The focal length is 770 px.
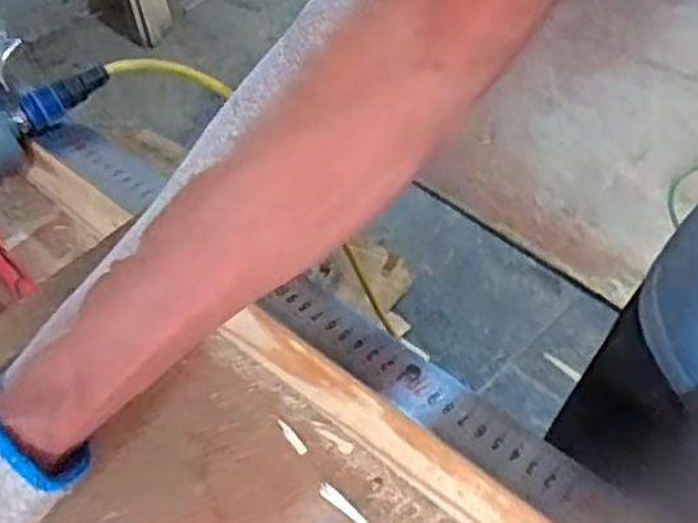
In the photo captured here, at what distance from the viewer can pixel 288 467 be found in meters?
0.438

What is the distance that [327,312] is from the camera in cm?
44.0

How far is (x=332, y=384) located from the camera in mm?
425

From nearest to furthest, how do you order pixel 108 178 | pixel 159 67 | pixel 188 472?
pixel 188 472, pixel 108 178, pixel 159 67

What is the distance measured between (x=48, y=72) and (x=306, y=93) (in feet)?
6.361

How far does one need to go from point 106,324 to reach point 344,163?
0.398 feet

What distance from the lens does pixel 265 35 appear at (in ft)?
7.529

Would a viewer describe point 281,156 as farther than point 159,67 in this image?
No

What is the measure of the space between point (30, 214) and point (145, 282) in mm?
285

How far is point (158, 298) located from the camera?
1.048ft

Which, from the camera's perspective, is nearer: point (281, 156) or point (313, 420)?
point (281, 156)

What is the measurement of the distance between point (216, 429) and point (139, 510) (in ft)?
0.205

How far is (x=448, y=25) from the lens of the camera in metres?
0.321

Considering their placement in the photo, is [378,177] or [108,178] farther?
[108,178]

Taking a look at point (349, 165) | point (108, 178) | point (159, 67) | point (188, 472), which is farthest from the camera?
point (159, 67)

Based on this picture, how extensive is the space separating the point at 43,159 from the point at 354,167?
288 mm

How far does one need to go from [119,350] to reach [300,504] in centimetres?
16.1

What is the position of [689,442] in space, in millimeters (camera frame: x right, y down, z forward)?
(165, 88, 386)

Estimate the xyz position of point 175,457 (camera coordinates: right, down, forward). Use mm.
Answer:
(-99, 112, 436)

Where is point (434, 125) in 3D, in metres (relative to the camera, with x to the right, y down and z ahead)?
(0.037, -0.060, 0.343)

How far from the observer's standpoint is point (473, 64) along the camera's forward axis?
33.5 centimetres

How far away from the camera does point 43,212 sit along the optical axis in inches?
21.89

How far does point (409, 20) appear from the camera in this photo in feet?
1.039
